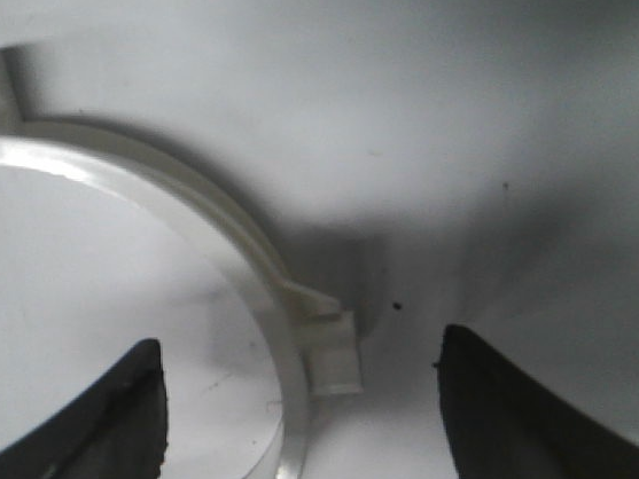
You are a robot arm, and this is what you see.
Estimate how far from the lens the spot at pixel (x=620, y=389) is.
Depth: 5.7 inches.
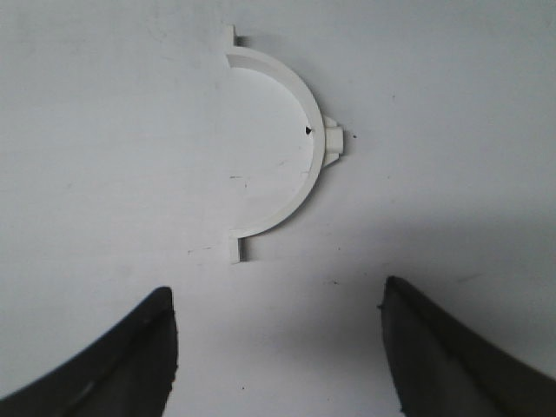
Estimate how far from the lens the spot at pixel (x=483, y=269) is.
Depth: 10.9 inches.
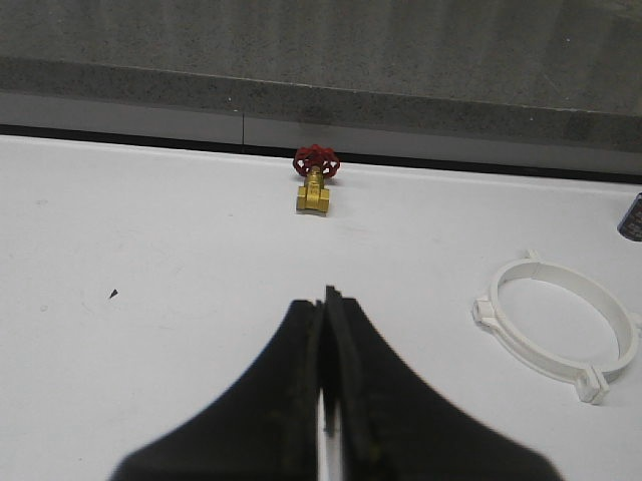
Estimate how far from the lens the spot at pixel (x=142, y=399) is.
Depth: 13.5 inches.
